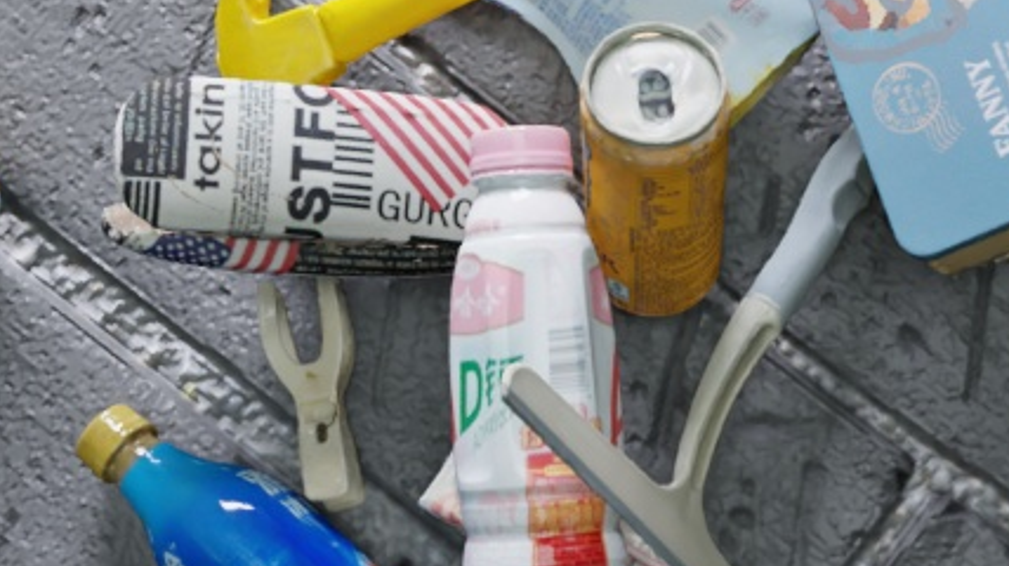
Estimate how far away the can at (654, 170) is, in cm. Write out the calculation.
Edges: (654, 24), (654, 317)
True size ≈ 11.9 cm
Size in pixels = 317 - 24 = 293 px
Focal length ≈ 2160 px
Depth = focal length × true size / size in pixels = 2160 × 11.9 / 293 = 87.7 cm
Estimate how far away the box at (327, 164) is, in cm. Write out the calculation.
Edges: (111, 159), (470, 195)
True size ≈ 14.8 cm
Size in pixels = √((470 - 111)² + (195 - 159)²) = 361 px
Depth = focal length × true size / size in pixels = 2160 × 14.8 / 361 = 88.6 cm
